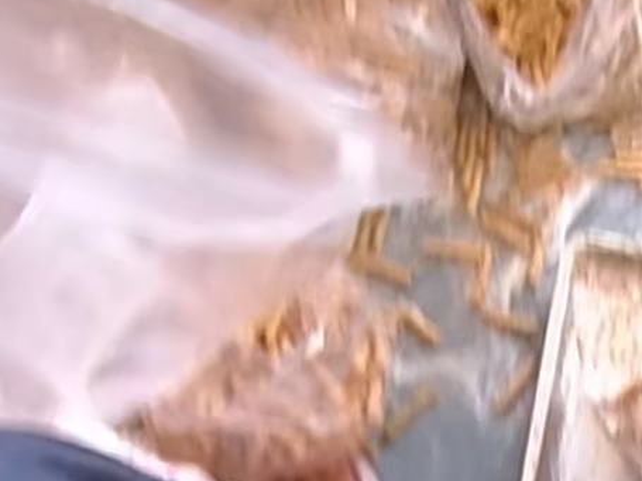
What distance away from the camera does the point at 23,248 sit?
1.407 ft

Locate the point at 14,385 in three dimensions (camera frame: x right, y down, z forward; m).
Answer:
(-0.134, 0.065, 0.475)

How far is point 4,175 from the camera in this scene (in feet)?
1.281

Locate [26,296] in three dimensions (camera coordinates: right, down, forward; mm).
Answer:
(-123, 23, 449)

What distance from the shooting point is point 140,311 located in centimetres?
53.0

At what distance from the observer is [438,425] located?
27.78 inches

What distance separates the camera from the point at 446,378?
28.19 inches

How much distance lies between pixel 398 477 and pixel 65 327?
0.982 feet

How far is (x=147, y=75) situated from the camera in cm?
72.2

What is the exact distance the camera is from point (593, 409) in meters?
0.577

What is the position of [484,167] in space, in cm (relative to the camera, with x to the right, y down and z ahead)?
(13.8, -6.2, 77.9)

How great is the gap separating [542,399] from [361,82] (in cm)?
27.3

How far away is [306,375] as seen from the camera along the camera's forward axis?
0.617 metres

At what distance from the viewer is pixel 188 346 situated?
0.553 m

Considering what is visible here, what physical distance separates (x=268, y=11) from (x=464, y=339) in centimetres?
30.0
